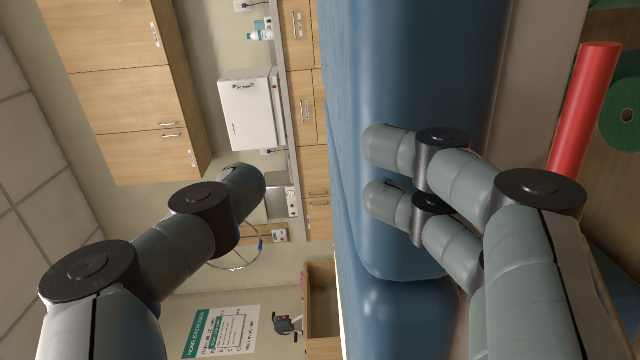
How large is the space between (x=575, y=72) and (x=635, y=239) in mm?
511

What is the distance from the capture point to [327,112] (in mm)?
714

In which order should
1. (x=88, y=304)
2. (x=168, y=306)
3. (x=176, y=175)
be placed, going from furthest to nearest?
(x=168, y=306), (x=176, y=175), (x=88, y=304)

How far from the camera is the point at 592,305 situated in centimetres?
5.0

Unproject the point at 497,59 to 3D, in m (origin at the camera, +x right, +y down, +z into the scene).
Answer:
(0.094, -0.064, 0.179)

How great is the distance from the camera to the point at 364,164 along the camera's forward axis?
0.696ft

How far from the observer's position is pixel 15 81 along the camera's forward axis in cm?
230.3

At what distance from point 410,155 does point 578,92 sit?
0.123m

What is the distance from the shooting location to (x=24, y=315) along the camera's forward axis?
2211 millimetres

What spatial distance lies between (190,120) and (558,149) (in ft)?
7.889

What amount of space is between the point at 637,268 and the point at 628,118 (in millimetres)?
293

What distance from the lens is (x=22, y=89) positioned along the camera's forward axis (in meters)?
2.352

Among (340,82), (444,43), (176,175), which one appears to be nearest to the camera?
(444,43)

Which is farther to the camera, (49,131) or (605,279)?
(49,131)

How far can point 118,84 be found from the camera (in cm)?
209.9

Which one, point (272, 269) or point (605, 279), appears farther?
point (272, 269)

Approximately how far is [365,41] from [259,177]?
0.327 ft

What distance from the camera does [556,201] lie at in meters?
0.068

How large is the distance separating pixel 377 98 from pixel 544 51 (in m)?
0.110

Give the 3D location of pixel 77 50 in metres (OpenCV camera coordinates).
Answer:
(-1.427, -0.762, 1.994)

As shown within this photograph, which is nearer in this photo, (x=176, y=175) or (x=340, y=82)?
(x=340, y=82)

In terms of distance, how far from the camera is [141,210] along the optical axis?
295.7cm

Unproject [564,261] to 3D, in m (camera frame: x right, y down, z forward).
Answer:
(0.041, 0.014, 0.057)
